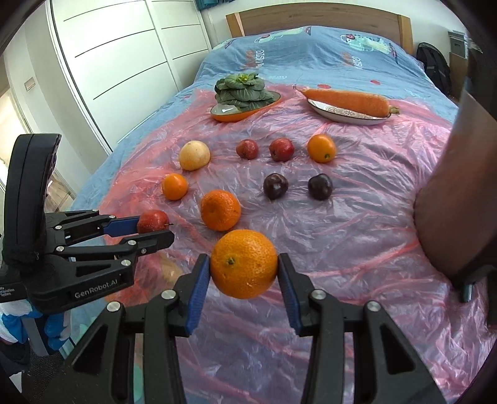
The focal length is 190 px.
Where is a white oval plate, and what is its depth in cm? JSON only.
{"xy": [337, 114], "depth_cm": 28.3}
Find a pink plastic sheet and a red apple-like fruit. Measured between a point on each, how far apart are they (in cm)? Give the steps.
Pink plastic sheet: at (356, 243), depth: about 15.6 cm
Red apple-like fruit: at (282, 149), depth: about 25.0 cm
Gap across the image: about 12.6 cm
Depth gap = 25.0 - 15.6 = 9.4 cm
Total distance = sqrt(gap across the image^2 + depth gap^2) = sqrt(12.6^2 + 9.4^2) = 15.7 cm
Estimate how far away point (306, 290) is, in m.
0.081
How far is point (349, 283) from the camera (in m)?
0.137
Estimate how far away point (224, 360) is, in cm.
11.9
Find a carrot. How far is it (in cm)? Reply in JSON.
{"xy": [370, 104], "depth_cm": 26.8}
